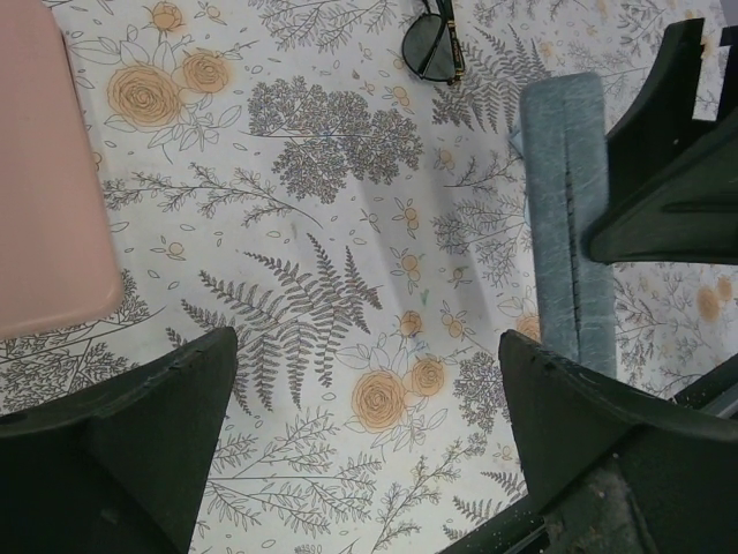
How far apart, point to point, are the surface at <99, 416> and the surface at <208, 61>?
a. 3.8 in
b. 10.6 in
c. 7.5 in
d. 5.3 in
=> b
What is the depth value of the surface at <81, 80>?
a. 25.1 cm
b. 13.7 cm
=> a
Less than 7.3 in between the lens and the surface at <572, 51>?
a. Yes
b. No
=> b
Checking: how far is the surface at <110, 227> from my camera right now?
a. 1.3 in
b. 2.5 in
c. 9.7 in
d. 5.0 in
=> c
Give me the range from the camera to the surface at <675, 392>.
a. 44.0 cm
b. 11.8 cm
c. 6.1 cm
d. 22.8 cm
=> a
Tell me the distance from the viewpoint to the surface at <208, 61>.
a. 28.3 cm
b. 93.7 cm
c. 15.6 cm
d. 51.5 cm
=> a
